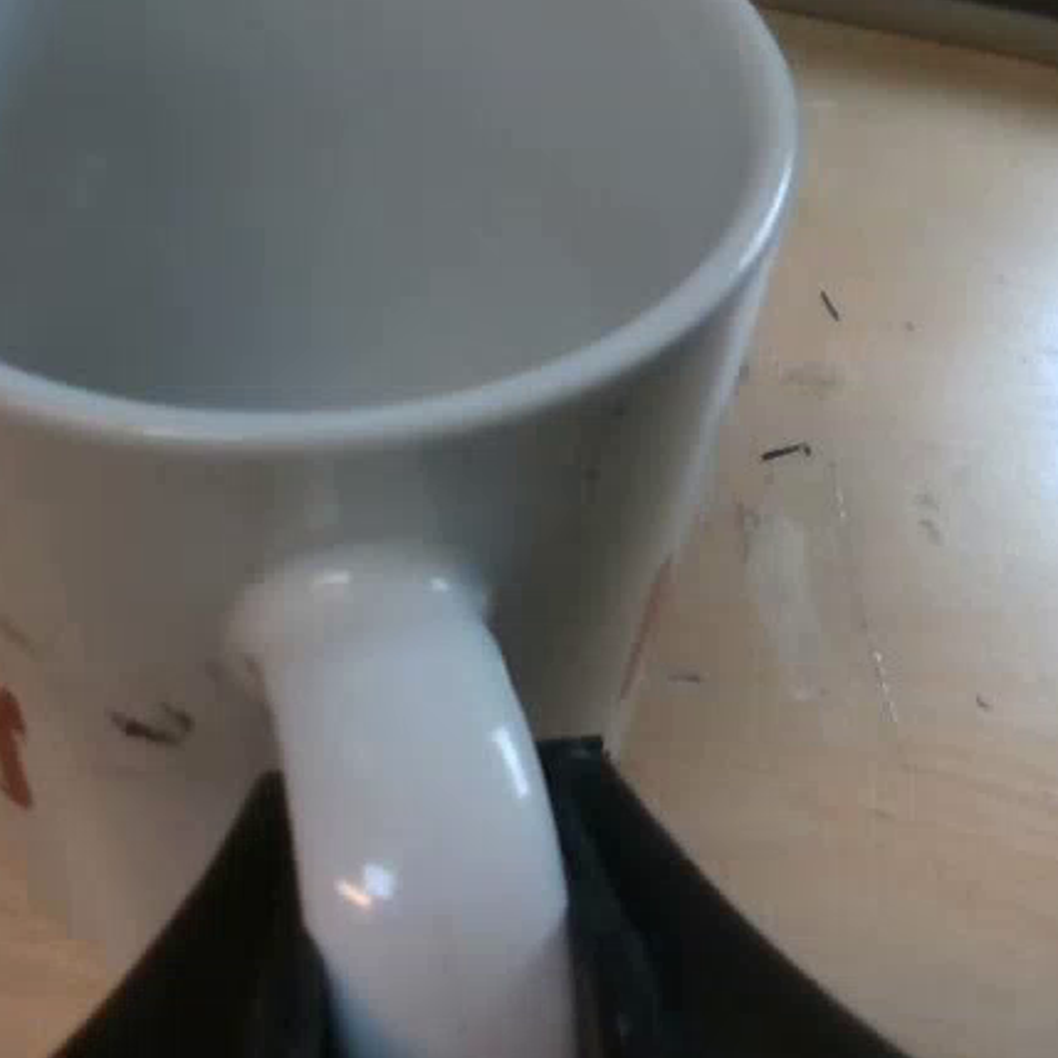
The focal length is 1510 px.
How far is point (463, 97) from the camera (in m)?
0.165
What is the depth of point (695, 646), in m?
0.255
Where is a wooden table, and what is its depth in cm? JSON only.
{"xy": [928, 530], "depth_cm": 27.3}
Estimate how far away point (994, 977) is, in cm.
23.2
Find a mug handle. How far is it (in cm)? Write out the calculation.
Location: (421, 901)
Opposite edges: (296, 859), (550, 807)
Size in the image = sqrt((550 - 296)^2 + (859 - 807)^2) = 259 px
Actual size ≈ 1.6 cm
Depth = focal length * actual size / size in the image = 1510 * 1.6 / 259 = 9.3 cm
